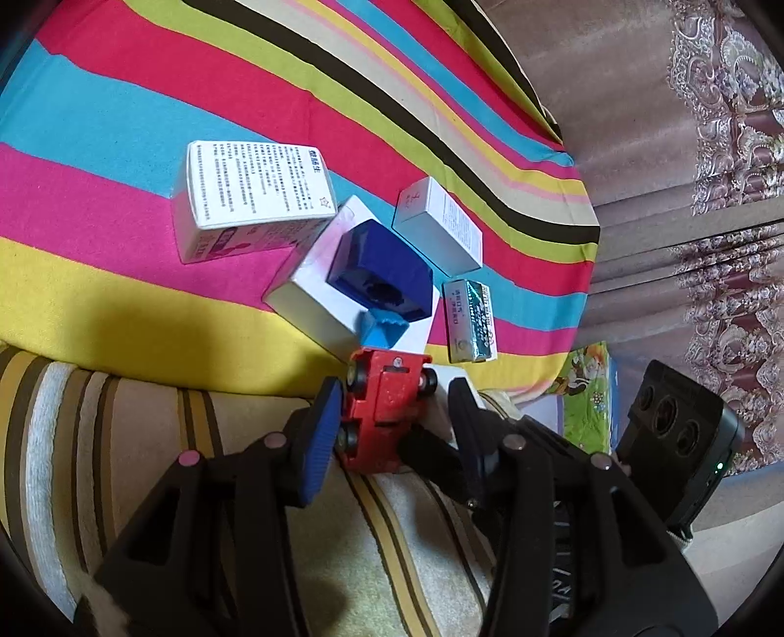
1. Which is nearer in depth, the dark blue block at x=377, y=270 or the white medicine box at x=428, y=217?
The dark blue block.
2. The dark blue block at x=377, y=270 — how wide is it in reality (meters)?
0.034 m.
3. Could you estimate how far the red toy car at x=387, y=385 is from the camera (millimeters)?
113 mm.
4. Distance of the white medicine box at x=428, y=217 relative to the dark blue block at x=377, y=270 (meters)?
0.106 m.
